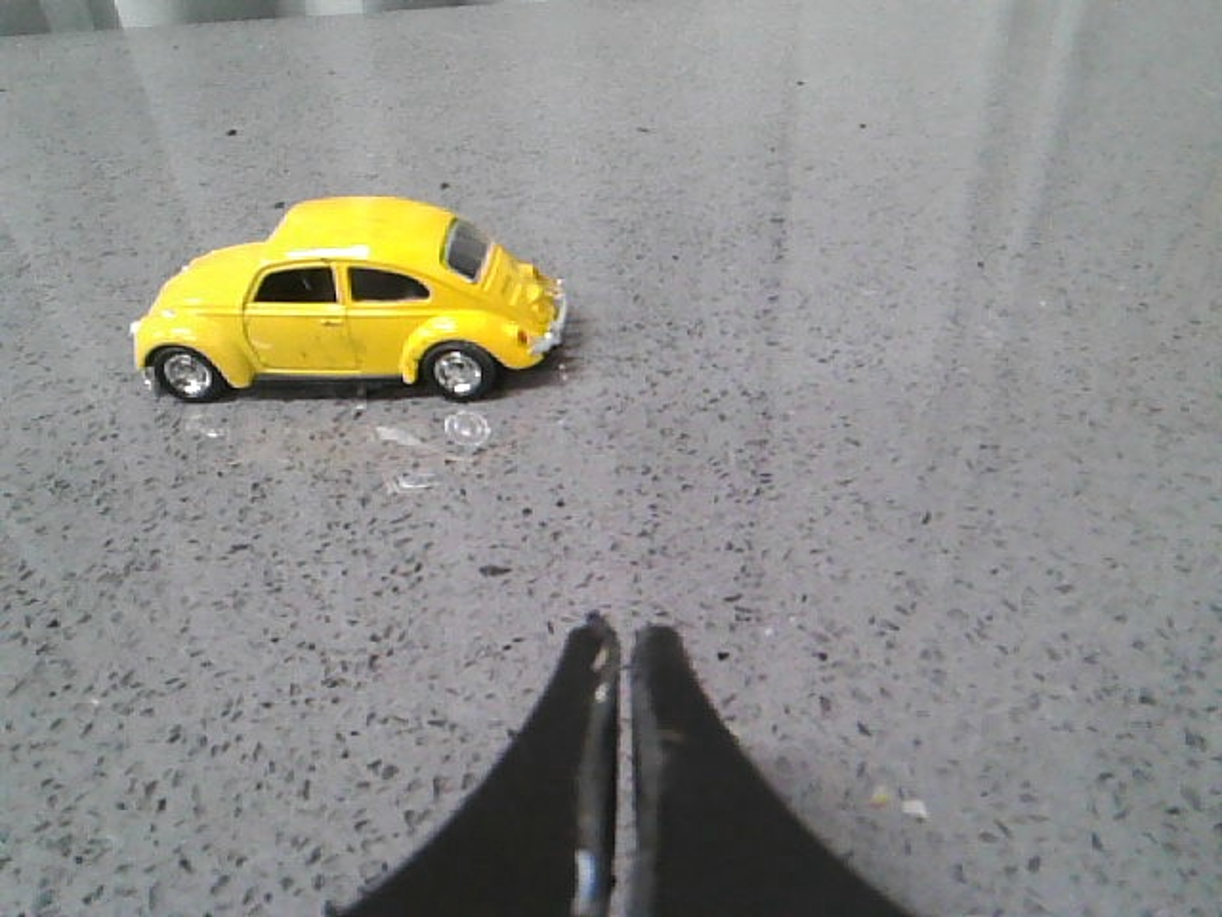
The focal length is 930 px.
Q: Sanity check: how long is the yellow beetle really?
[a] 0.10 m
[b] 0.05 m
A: [a]
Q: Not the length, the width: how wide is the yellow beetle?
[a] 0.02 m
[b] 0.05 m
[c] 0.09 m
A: [b]
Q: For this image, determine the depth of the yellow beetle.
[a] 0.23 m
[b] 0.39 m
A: [a]
